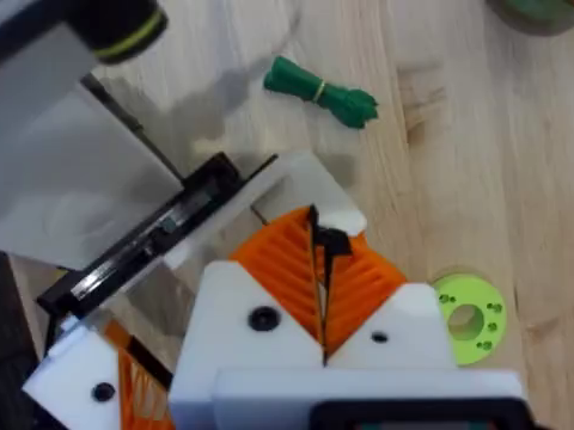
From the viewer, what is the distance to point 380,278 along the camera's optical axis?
6.53 inches

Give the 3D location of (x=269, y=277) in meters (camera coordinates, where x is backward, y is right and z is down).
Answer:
(-0.160, -0.006, 0.023)

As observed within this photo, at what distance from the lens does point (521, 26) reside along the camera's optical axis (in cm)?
40.1

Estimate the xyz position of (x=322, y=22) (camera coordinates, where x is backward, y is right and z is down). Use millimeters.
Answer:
(-381, 31, -170)

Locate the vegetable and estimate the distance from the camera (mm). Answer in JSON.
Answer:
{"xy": [322, 92], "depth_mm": 366}

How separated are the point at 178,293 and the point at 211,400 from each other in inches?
11.56

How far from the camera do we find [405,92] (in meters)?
0.397

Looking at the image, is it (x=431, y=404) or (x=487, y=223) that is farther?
(x=487, y=223)

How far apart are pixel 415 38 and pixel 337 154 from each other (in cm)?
12.8

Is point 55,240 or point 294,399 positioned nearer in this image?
point 294,399

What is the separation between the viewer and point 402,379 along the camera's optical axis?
4.22 inches

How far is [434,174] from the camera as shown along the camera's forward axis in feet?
1.344

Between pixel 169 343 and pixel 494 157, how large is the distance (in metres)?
0.353

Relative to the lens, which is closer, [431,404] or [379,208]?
[431,404]

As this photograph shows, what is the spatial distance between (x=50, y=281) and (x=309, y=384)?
0.338 metres

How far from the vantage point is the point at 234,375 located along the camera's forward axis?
11.3 centimetres

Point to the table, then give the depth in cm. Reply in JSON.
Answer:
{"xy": [549, 167], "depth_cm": 42.2}

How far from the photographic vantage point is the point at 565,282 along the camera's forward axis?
0.439m

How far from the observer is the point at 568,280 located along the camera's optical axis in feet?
1.442
